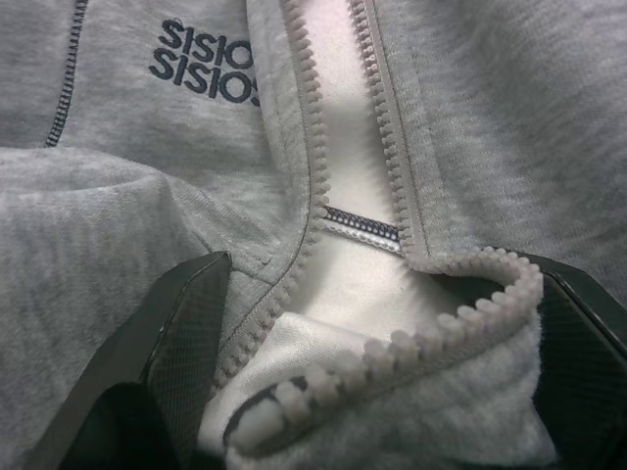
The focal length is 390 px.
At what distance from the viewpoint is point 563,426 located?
0.210ft

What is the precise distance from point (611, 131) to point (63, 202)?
0.107m

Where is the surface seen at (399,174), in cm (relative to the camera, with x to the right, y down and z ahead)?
(2.3, -1.7, 10.4)

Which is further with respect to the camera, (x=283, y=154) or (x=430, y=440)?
(x=283, y=154)

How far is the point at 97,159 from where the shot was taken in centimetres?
8.7

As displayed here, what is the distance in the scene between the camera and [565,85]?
0.269 feet

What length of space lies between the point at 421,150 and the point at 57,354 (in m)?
0.092

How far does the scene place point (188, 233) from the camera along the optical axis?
97 mm

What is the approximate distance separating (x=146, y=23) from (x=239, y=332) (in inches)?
4.09

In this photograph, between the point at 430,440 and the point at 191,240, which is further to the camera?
the point at 191,240

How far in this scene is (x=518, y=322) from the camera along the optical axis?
0.209 feet

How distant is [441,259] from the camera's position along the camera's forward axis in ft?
0.302

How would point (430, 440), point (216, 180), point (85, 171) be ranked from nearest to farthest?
1. point (430, 440)
2. point (85, 171)
3. point (216, 180)

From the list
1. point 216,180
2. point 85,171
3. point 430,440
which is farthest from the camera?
point 216,180

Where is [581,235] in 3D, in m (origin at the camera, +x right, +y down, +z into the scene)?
(0.058, 0.000, 0.082)

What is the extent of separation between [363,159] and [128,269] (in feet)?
0.219

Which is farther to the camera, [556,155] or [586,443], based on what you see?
[556,155]

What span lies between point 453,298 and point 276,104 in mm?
72

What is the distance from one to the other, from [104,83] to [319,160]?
72 millimetres

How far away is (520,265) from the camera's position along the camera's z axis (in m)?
0.072

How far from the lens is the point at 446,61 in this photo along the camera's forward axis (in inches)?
4.14

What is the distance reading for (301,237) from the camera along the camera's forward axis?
4.05 inches

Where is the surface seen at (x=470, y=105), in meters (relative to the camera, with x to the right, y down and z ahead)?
(0.041, -0.034, 0.099)
